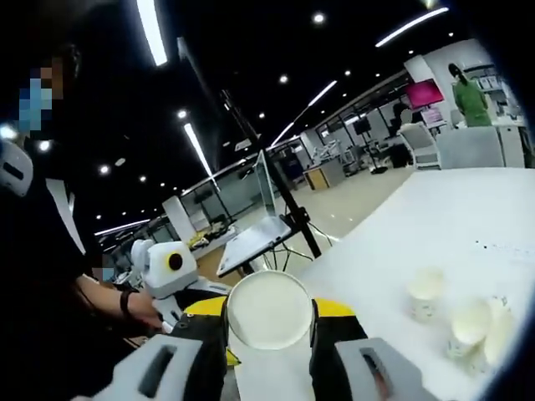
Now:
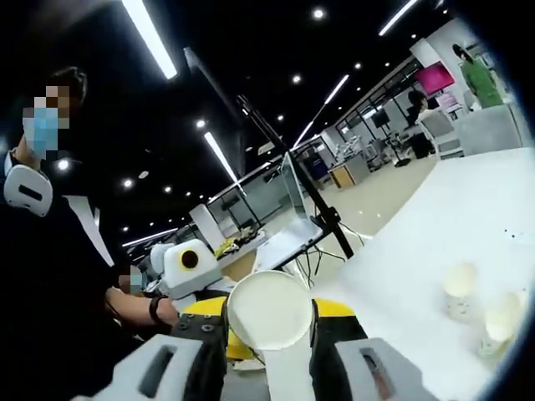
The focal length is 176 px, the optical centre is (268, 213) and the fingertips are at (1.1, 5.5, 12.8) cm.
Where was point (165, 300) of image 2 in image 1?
[137, 295]
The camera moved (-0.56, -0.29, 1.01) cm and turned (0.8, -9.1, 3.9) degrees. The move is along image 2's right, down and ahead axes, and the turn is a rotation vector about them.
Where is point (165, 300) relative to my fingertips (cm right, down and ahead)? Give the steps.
Same point in image 1: (137, 295)
Lens distortion: too large to triangulate
Estimated depth ≈ 24.2 cm
Right of the camera ≈ -18.1 cm
Down from the camera ≈ 15.1 cm
From the fingertips = (right, down, depth) - fingertips = (-18.1, 15.1, 24.2) - (1.1, 5.5, 12.8) = (-19.2, 9.6, 11.4) cm
If I closed now, would that point be between the fingertips? no
